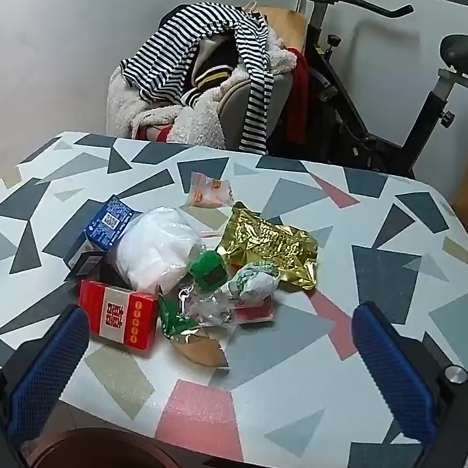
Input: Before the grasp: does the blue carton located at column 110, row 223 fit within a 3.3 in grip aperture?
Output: Yes.
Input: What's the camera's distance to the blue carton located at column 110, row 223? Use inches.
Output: 15.4 in.
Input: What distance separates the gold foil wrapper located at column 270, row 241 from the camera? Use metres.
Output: That's 0.411 m.
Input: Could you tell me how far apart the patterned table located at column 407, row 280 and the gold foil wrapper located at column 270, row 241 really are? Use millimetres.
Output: Close to 209 mm.
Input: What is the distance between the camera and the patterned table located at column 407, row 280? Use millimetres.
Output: 402 mm.
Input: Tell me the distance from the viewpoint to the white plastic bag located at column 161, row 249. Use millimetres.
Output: The camera is 360 mm from the white plastic bag located at column 161, row 249.
